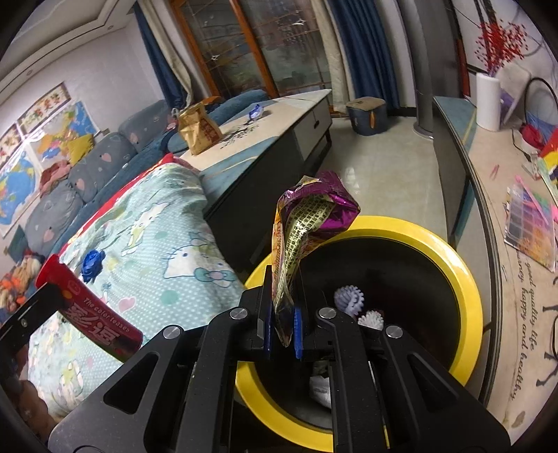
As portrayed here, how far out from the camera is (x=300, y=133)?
102.2 centimetres

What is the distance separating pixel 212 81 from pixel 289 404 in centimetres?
301.8

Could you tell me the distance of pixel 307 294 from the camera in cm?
8.7

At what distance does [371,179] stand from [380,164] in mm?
157

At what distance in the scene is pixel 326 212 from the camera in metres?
0.078

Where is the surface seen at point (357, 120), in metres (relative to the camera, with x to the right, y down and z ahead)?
(0.589, -0.759, 1.409)

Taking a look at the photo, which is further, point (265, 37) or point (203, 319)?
point (265, 37)

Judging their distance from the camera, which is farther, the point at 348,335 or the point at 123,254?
the point at 123,254

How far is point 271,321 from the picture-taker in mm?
74

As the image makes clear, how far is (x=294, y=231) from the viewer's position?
7.8cm

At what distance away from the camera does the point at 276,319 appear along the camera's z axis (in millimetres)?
81

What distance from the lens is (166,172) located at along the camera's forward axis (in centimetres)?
46.8

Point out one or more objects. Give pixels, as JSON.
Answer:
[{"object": "yellow-rimmed trash bin", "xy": [467, 279]}]

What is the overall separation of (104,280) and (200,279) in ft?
0.711

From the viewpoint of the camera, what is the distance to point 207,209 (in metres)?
0.595

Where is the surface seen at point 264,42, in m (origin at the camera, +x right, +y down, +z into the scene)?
(-0.155, -1.941, 1.717)

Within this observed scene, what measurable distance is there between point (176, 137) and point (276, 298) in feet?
7.064

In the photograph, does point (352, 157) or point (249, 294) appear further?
point (352, 157)
